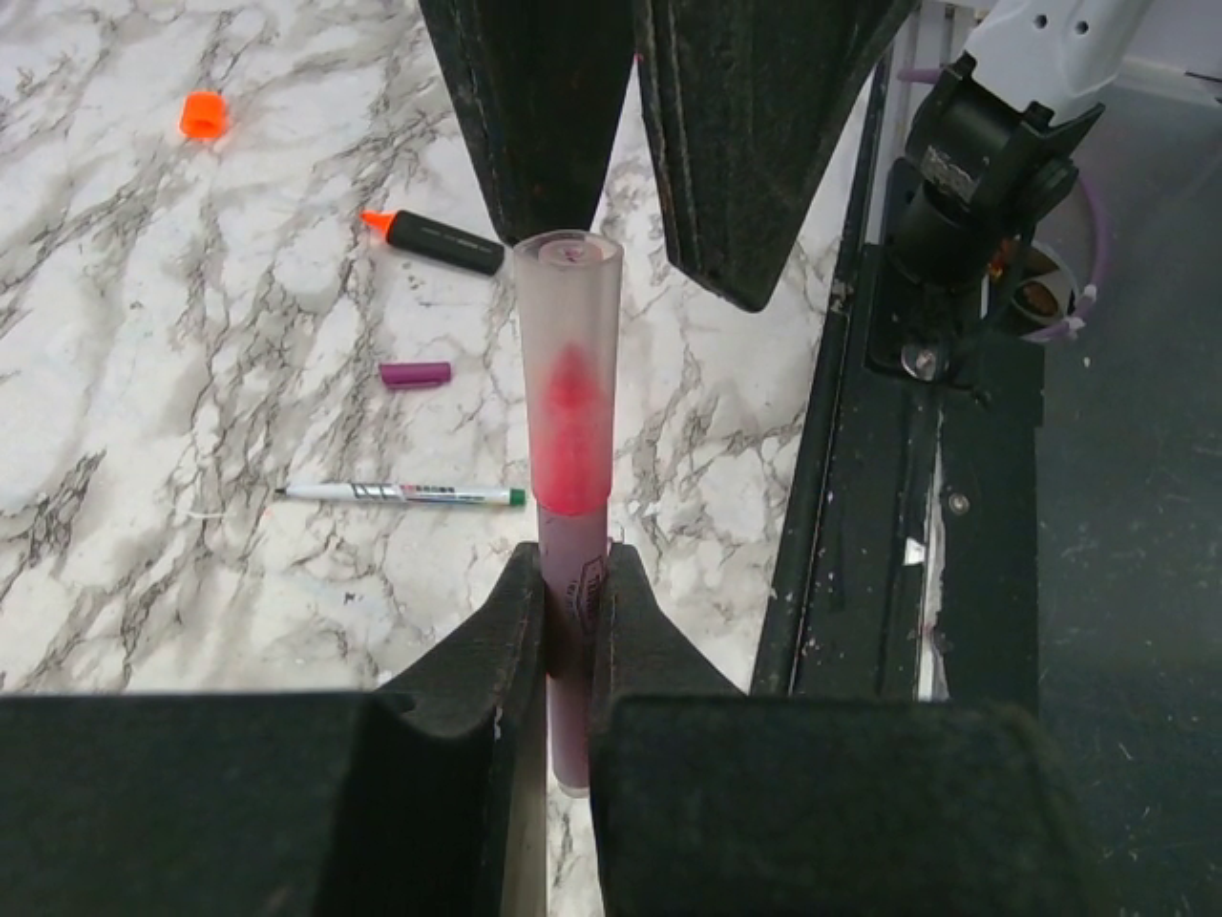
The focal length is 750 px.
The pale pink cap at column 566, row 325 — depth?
Around 3.7 in
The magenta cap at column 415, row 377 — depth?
Around 17.4 in
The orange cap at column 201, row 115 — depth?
Around 20.8 in
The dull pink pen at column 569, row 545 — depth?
Around 4.6 in
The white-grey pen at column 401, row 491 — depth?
Around 16.1 in
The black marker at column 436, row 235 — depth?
Around 19.1 in
